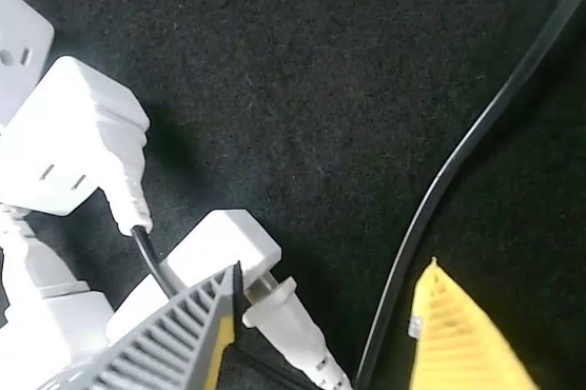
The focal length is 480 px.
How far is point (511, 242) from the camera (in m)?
0.135
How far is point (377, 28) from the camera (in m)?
0.153
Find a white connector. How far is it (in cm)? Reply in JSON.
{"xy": [75, 140], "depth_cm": 14.4}
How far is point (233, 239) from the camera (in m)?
0.129
